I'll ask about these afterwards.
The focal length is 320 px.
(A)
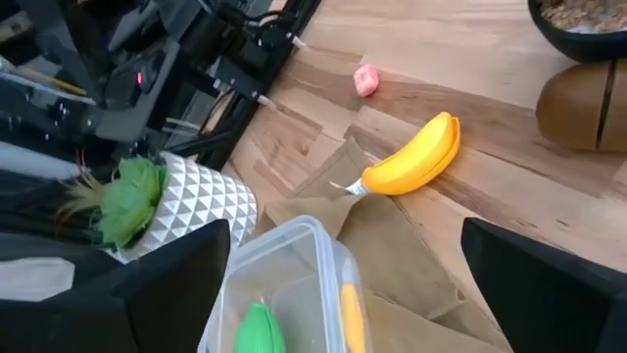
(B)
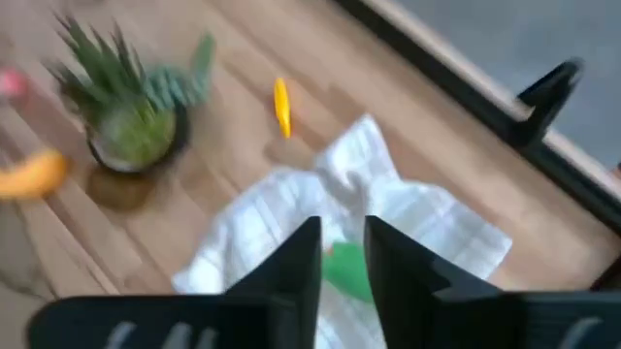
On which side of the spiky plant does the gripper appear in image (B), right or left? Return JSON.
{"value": "right"}
